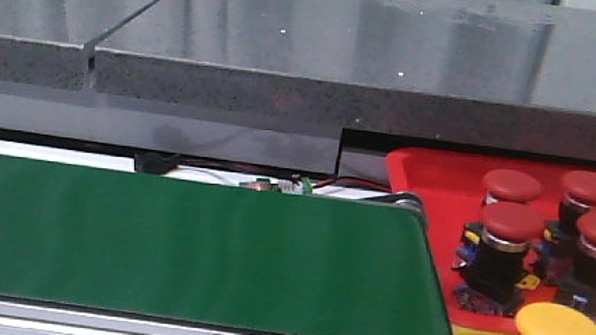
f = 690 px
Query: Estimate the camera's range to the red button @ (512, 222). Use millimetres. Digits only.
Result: 400
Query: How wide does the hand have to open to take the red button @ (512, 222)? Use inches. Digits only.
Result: 1.3
